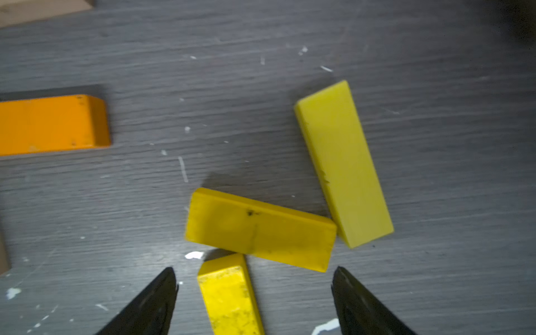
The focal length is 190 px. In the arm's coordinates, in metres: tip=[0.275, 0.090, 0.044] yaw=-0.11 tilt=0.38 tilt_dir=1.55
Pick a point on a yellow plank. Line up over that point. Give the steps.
Yellow plank: pixel (326, 113)
Spot straight below the gripper: (262, 254)
Error right in the image ≈ 0.036 m
Error up in the image ≈ 0.079 m
Image right, in the arm's axes = (cos(yaw), sin(yaw)) = (cos(-0.11), sin(-0.11)) = (0.994, -0.110)
Image up, in the arm's axes = (-sin(yaw), cos(yaw)) = (0.110, 0.994)
Move = error right × image right + error up × image up = 0.036 × (0.994, -0.110) + 0.079 × (0.110, 0.994) = (0.044, 0.075) m
Goal = tip + move = (0.275, 0.090) + (0.044, 0.075) = (0.319, 0.165) m
Length of the move = √(0.044² + 0.075²) = 0.087 m
Lined up already (within 0.02 m)? 0.087 ≥ 0.02, so no
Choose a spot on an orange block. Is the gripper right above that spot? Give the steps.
Orange block: pixel (58, 123)
Spot straight below the gripper: (262, 254)
Error right in the image ≈ -0.121 m
Error up in the image ≈ 0.073 m
Image right, in the arm's axes = (cos(yaw), sin(yaw)) = (cos(-0.11), sin(-0.11)) = (0.994, -0.110)
Image up, in the arm's axes = (-sin(yaw), cos(yaw)) = (0.110, 0.994)
Move = error right × image right + error up × image up = -0.121 × (0.994, -0.110) + 0.073 × (0.110, 0.994) = (-0.112, 0.086) m
Goal = tip + move = (0.275, 0.090) + (-0.112, 0.086) = (0.163, 0.176) m
Length of the move = √((-0.112)² + 0.086²) = 0.141 m
Lined up (within 0.02 m)? 0.141 ≥ 0.02, so no
